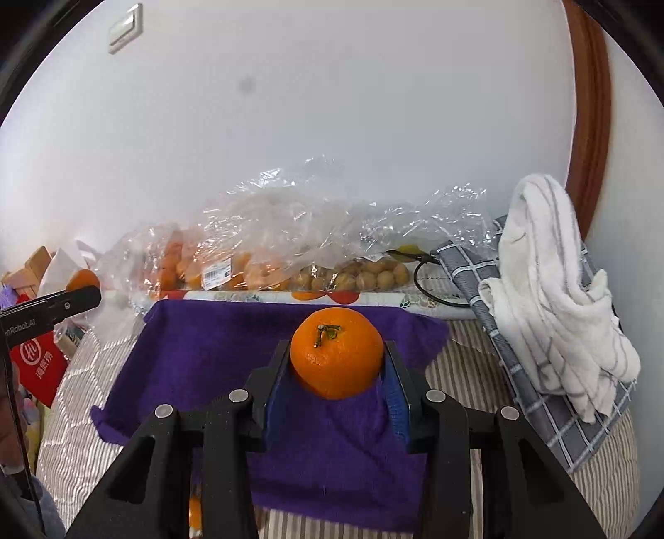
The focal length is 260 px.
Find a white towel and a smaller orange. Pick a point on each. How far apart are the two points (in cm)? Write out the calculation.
White towel: at (554, 306), depth: about 17.3 cm
Smaller orange: at (335, 347), depth: about 9.7 cm
Offset in the image plane: about 20.3 cm
Depth offset = 17.3 - 9.7 = 7.6 cm
Total distance = sqrt(offset in the image plane^2 + depth offset^2) = sqrt(20.3^2 + 7.6^2) = 21.7 cm
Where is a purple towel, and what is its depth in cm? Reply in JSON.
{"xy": [335, 463], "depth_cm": 17.9}
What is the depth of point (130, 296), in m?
0.326
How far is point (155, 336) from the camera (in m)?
0.273
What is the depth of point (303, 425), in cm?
20.9
